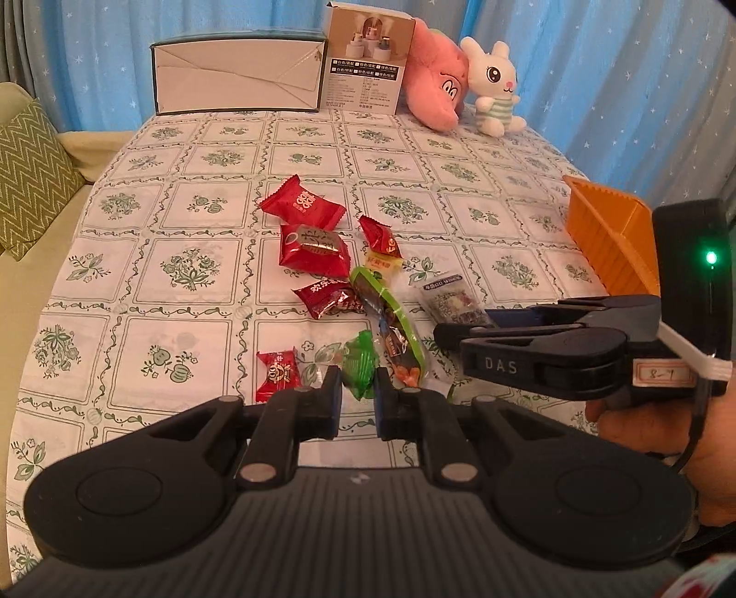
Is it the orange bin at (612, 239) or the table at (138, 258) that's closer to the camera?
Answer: the table
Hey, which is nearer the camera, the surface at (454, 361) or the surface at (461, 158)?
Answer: the surface at (454, 361)
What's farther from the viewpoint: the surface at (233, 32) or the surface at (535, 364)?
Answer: the surface at (233, 32)
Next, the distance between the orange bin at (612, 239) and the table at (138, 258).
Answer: 47.7 cm
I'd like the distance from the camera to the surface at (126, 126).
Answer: 85.8 cm
